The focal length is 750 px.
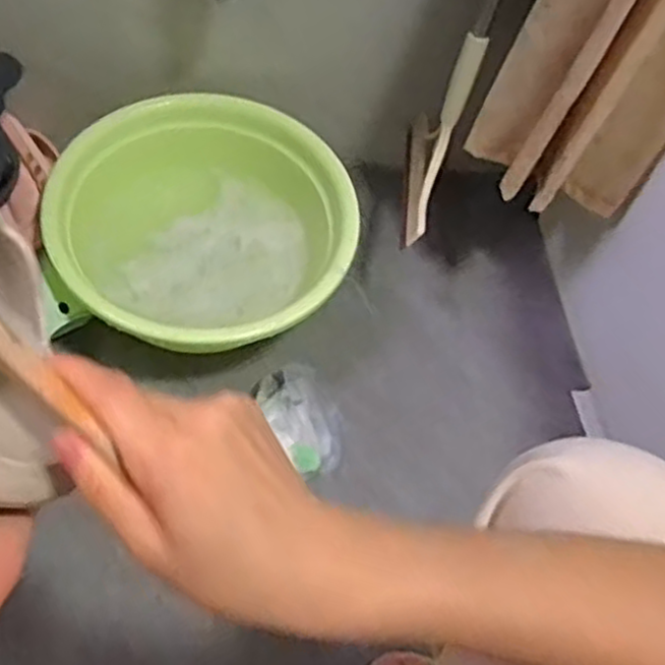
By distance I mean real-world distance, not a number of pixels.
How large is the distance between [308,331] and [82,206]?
0.35 m

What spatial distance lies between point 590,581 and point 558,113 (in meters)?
0.56

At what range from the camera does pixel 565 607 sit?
0.34m

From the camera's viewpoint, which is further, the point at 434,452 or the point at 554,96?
the point at 434,452

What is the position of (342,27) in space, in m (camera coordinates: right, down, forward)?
(0.013, -0.380, 0.909)

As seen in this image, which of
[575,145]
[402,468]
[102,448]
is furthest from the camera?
[402,468]

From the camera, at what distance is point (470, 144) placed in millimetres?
883

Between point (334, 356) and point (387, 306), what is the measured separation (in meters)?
0.10

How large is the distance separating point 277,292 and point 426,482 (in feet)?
0.90

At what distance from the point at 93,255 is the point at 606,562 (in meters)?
0.71

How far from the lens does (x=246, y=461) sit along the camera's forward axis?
12.15 inches

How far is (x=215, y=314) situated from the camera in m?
0.90

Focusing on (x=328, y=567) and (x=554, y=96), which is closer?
(x=328, y=567)

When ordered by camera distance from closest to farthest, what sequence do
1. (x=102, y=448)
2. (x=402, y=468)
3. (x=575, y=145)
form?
(x=102, y=448) → (x=575, y=145) → (x=402, y=468)

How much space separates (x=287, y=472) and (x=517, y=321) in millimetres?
725

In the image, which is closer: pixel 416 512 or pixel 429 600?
pixel 429 600

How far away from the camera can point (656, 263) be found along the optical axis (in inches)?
33.37

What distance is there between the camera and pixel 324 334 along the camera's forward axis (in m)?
0.94

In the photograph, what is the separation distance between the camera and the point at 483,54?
0.81 metres

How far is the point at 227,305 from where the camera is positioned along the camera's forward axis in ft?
2.98

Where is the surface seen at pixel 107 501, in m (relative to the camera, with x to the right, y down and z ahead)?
(-0.090, 0.066, 0.300)

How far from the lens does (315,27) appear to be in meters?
0.91

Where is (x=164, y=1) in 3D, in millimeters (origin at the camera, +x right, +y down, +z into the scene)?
(-200, -398, 841)
